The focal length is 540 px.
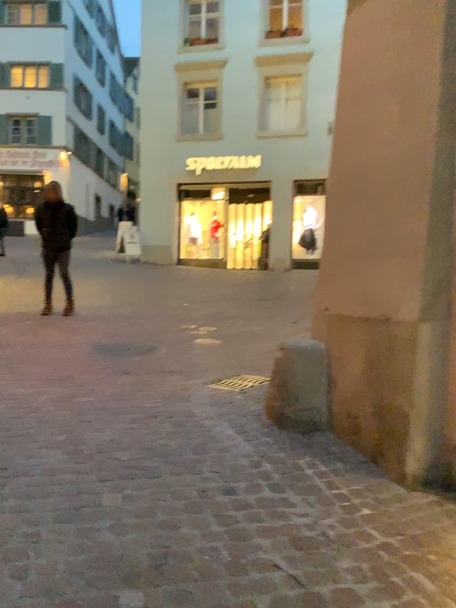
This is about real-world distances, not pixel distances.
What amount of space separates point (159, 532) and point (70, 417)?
1.33 meters

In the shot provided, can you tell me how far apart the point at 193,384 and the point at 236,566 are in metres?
2.18

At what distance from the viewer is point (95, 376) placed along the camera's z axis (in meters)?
4.17

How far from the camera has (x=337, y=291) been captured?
10.6ft

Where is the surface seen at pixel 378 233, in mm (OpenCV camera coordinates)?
(817, -387, 2973)

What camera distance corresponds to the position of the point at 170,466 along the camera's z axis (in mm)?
2683

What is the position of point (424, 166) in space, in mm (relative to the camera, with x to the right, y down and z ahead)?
(970, -681, 2703)

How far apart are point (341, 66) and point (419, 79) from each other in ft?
2.31

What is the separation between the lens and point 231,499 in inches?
94.7

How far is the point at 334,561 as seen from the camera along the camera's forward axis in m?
2.02

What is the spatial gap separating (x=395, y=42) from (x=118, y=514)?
8.94ft

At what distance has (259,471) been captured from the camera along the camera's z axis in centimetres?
269

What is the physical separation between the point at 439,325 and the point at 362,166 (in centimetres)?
104

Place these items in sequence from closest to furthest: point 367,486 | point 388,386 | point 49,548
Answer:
point 49,548, point 367,486, point 388,386

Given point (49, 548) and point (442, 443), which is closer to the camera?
point (49, 548)

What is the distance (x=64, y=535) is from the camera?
6.66 ft

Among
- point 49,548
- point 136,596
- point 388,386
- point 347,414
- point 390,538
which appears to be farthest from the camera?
point 347,414

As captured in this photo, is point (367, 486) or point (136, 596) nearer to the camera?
point (136, 596)

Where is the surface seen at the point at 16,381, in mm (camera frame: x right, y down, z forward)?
(-1553, 570, 3966)

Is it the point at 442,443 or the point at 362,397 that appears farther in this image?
the point at 362,397

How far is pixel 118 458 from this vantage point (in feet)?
8.90

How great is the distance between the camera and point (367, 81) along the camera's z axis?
10.2ft

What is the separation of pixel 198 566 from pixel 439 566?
90cm
